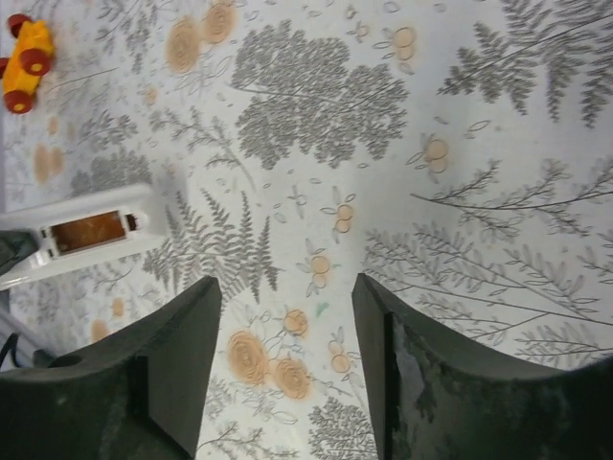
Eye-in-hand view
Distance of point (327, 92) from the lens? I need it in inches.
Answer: 9 in
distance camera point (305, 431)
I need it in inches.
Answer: 11 in
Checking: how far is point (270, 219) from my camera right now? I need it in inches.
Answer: 11 in
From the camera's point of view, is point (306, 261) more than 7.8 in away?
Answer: yep
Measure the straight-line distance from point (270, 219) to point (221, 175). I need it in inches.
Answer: 2 in
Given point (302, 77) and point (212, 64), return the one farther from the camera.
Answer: point (212, 64)
